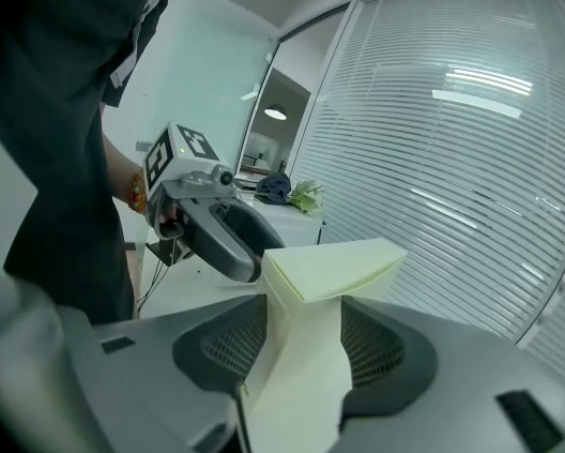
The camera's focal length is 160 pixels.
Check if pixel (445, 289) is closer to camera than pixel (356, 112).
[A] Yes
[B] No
[A] Yes
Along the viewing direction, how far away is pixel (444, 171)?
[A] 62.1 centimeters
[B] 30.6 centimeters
[B] 30.6 centimeters
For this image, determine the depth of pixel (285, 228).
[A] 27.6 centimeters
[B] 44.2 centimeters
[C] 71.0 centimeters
[B] 44.2 centimeters
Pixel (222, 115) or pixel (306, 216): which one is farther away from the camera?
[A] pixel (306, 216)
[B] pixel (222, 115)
[B] pixel (222, 115)
